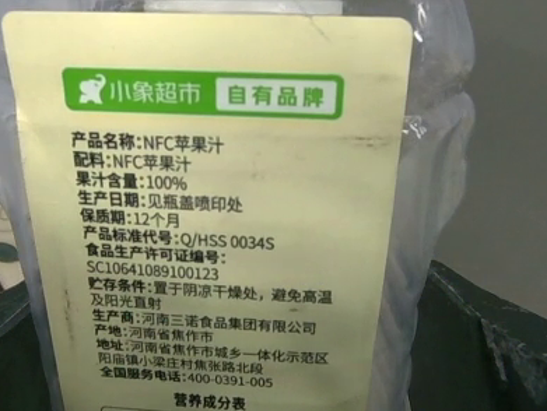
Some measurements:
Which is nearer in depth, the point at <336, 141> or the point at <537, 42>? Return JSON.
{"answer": "point at <336, 141>"}

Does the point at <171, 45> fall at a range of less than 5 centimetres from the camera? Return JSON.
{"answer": false}

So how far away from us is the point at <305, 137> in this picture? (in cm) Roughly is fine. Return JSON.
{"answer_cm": 7}

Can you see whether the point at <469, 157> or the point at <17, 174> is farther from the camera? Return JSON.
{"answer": "point at <469, 157>"}

